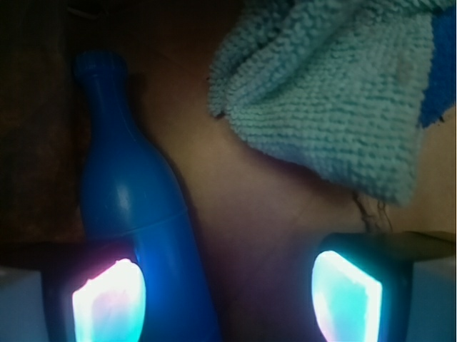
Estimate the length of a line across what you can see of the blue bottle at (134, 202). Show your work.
Real size ~ 3.7 cm
Edges: (82, 216), (180, 190)
Apparent size = sqrt((180 - 82)**2 + (216 - 190)**2) = 101 px
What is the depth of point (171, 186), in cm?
8.4
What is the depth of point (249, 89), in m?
0.069
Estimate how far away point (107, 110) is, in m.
0.085
